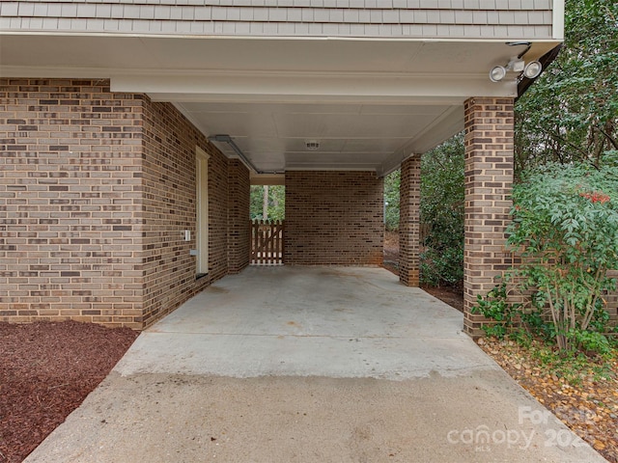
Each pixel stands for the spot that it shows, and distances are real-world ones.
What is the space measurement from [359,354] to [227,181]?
6.22m

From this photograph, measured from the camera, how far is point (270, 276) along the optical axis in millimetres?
8133

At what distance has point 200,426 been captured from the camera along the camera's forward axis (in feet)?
7.06

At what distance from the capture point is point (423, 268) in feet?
25.1

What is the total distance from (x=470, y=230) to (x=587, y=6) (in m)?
4.01

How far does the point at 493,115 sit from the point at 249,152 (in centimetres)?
552

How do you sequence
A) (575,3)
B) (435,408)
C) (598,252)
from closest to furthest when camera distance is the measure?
(435,408) < (598,252) < (575,3)

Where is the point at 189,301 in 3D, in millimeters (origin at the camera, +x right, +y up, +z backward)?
(-1936, -1137, -5297)

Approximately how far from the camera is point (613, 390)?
2684 mm

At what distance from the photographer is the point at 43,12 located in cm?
294

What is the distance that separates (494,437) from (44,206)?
15.6ft

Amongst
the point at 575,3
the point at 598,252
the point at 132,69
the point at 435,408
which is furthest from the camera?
the point at 575,3

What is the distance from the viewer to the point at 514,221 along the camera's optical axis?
11.5 feet

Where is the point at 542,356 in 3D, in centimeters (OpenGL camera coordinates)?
(228, -122, -319)

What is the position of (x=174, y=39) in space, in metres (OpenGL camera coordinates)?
(-1.24, 1.77, -2.99)

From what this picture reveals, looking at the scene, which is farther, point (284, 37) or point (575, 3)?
point (575, 3)

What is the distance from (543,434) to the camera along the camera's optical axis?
2.11m

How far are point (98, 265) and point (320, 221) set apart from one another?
702cm

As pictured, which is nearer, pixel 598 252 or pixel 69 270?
pixel 598 252

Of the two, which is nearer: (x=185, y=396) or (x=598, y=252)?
(x=185, y=396)

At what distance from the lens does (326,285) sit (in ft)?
22.4

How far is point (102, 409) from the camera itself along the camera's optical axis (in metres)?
2.32

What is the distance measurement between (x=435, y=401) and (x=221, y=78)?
3807 mm
